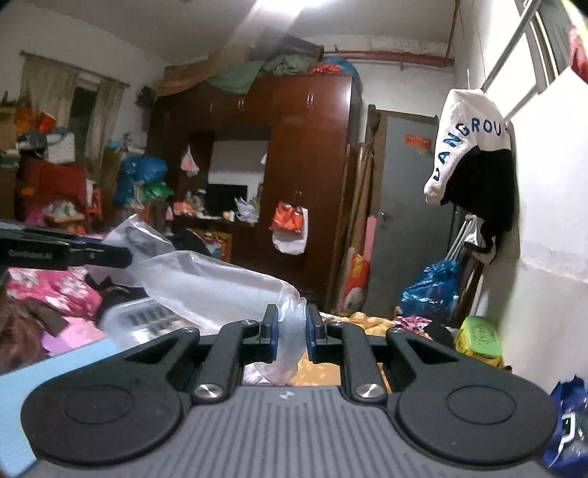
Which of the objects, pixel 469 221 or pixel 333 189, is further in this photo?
pixel 333 189

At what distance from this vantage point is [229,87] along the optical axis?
8.594 feet

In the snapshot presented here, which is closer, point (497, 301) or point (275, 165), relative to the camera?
point (497, 301)

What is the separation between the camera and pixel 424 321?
1120 mm

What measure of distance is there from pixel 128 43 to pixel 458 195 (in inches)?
174.80

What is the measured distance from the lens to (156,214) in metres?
2.897

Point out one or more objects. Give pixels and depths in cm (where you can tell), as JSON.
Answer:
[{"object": "brown wardrobe", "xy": [308, 177], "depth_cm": 244.9}, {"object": "clear plastic box", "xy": [139, 320]}, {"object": "grey door", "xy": [400, 206], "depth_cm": 245.8}, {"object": "blue bag", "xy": [433, 287], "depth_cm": 133.8}]

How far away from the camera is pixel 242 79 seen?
100.59 inches

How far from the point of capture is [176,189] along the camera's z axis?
3047 mm

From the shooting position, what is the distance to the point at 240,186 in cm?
299.9

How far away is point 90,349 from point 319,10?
10.907ft

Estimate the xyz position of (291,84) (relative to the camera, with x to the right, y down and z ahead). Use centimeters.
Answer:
(0.3, -160.8, 240.2)

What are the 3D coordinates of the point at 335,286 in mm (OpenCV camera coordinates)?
(424, 386, 2592)

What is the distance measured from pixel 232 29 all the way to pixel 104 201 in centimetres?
275.2

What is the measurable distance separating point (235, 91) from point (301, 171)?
3.994 feet

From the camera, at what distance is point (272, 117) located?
99.05 inches

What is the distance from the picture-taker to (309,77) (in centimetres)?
232.8

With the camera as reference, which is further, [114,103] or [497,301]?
[114,103]
